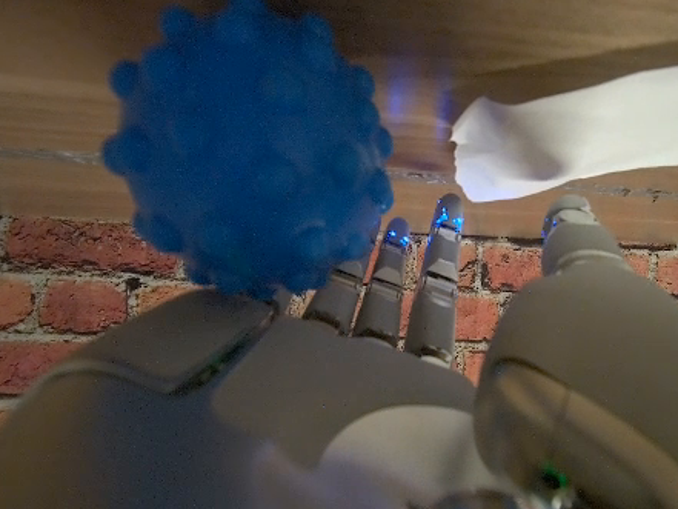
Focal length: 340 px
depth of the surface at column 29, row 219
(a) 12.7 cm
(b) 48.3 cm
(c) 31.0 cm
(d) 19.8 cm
b
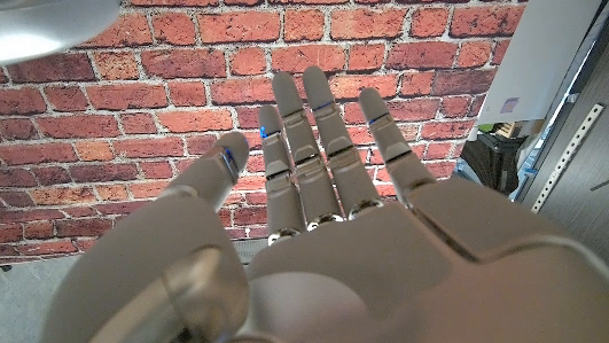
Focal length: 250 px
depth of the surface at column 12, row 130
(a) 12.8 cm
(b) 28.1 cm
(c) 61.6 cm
c
